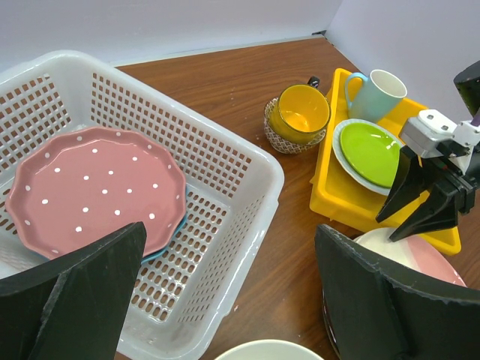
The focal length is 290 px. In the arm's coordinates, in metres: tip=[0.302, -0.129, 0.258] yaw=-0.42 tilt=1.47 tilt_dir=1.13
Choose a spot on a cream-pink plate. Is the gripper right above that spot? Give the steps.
Cream-pink plate: pixel (95, 180)
Going straight down, the gripper lands at: (189, 312)
Error right in the image ≈ -0.133 m
Error up in the image ≈ 0.154 m
Image right, in the arm's axes = (cos(yaw), sin(yaw)) = (cos(-0.42), sin(-0.42)) = (0.913, -0.408)
Image up, in the arm's axes = (-sin(yaw), cos(yaw)) = (0.408, 0.913)
Move = error right × image right + error up × image up = -0.133 × (0.913, -0.408) + 0.154 × (0.408, 0.913) = (-0.059, 0.195) m
New position = tip + move = (0.302, -0.129) + (-0.059, 0.195) = (0.243, 0.066) m
Distance to move = √((-0.059)² + 0.195²) = 0.204 m
Lined up (within 0.02 m)? 0.204 ≥ 0.02, so no
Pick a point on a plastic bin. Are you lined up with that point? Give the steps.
Plastic bin: pixel (64, 91)
Going straight down, the gripper lands at: (189, 312)
Error right in the image ≈ -0.203 m
Error up in the image ≈ 0.270 m
Image right, in the arm's axes = (cos(yaw), sin(yaw)) = (cos(-0.42), sin(-0.42)) = (0.913, -0.408)
Image up, in the arm's axes = (-sin(yaw), cos(yaw)) = (0.408, 0.913)
Move = error right × image right + error up × image up = -0.203 × (0.913, -0.408) + 0.270 × (0.408, 0.913) = (-0.075, 0.329) m
New position = tip + move = (0.302, -0.129) + (-0.075, 0.329) = (0.227, 0.200) m
Distance to move = √((-0.075)² + 0.329²) = 0.337 m
Lined up (within 0.02 m)? 0.337 ≥ 0.02, so no
